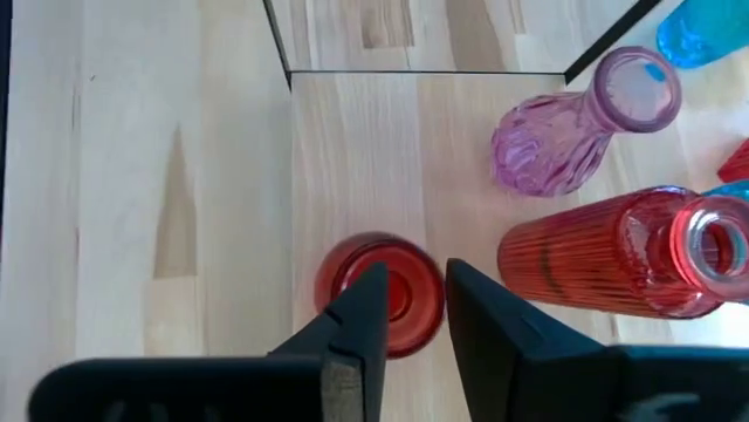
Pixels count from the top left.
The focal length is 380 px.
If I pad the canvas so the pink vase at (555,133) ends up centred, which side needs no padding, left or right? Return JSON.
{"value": "left"}
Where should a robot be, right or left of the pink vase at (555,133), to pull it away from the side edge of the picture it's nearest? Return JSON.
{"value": "left"}
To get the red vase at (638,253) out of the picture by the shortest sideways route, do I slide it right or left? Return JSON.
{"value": "right"}
